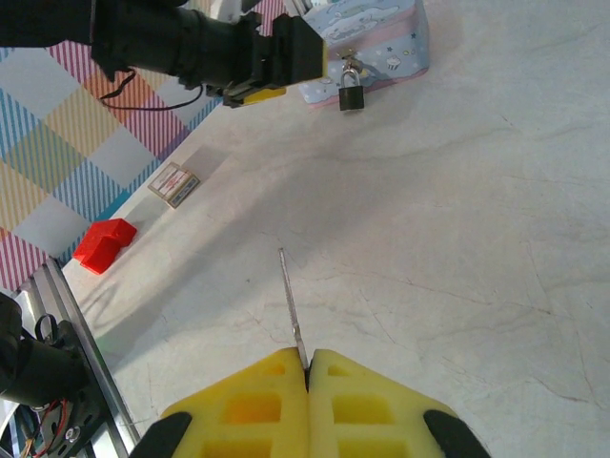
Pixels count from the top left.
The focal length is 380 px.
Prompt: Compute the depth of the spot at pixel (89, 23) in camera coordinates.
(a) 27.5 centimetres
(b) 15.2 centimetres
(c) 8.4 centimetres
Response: a

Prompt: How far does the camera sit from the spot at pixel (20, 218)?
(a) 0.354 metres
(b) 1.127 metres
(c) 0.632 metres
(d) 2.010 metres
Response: c

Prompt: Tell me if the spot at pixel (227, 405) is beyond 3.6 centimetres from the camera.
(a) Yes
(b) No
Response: a

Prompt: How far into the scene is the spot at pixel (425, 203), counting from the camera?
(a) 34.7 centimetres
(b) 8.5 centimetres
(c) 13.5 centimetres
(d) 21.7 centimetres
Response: a

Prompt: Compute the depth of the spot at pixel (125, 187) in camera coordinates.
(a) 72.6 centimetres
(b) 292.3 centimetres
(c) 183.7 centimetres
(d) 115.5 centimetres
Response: a

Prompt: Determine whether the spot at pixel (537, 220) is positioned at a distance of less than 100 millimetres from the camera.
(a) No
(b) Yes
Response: a

